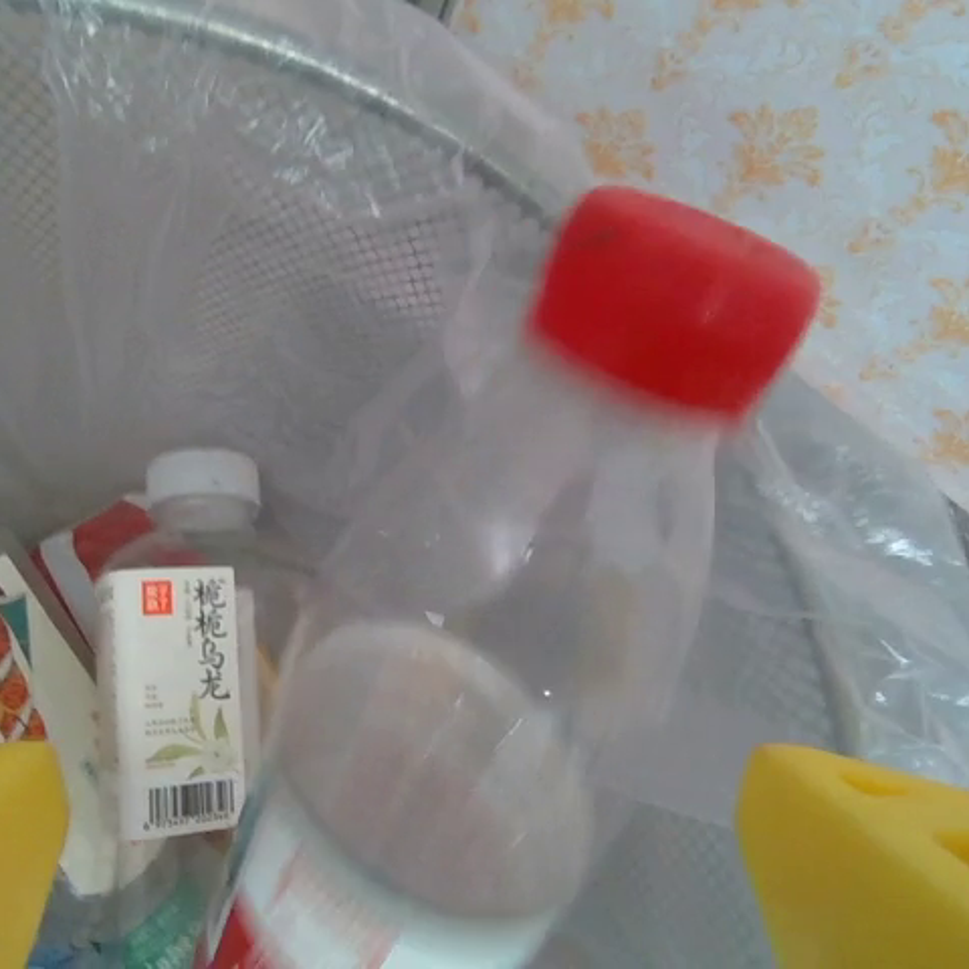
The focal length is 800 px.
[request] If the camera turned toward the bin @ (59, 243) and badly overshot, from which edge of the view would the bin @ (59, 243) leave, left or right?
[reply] right
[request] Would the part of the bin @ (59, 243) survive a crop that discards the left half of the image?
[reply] no
